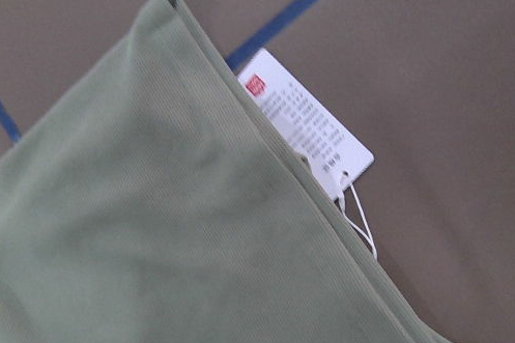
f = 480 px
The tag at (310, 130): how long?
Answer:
10.1 cm or so.
